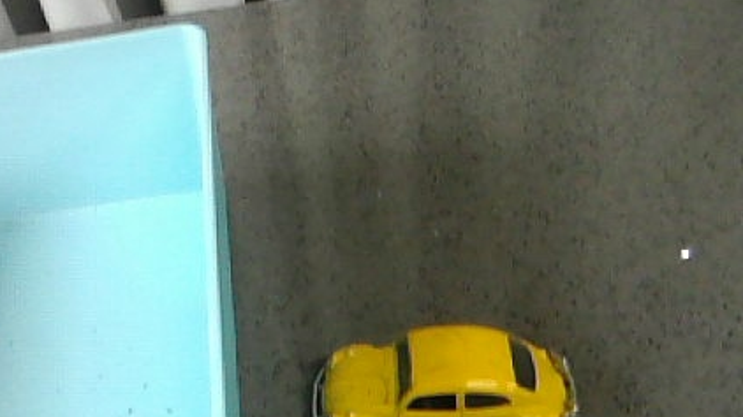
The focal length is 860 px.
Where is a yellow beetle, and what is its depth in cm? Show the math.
Pixel: (453, 384)
Endpoints: (314, 395), (573, 382)
Apparent size = sqrt((573 - 314)**2 + (395 - 382)**2) = 259 px
Physical size ~ 11.3 cm
Depth = focal length * physical size / apparent size = 860 * 11.3 / 259 = 37.5 cm
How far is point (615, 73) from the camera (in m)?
0.55
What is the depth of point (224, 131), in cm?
55.4
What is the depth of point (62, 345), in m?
0.44
